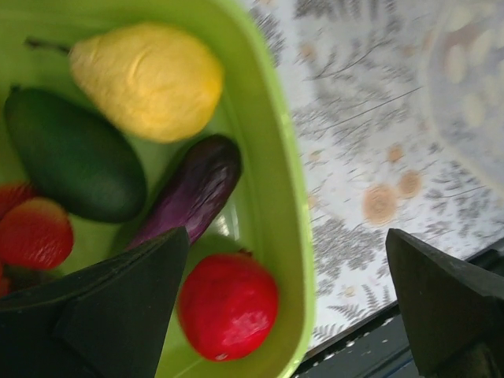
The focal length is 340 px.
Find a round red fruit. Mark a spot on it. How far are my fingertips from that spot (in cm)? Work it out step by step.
Where the fingertips would meet: pixel (285, 235), depth: about 14.9 cm
Round red fruit: pixel (32, 238), depth: about 18.1 cm
Ahead = object depth - fingertip depth = 18.1 - 14.9 = 3.2 cm
Right of the fingertips: about -13.7 cm
Down from the fingertips: about 0.6 cm
Total distance = sqrt(ahead^2 + right^2 + down^2) = sqrt(3.2^2 + (-13.7)^2 + 0.6^2) = 14.1 cm
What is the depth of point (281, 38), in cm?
28.6
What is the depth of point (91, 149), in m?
0.198
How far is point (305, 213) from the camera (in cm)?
22.4
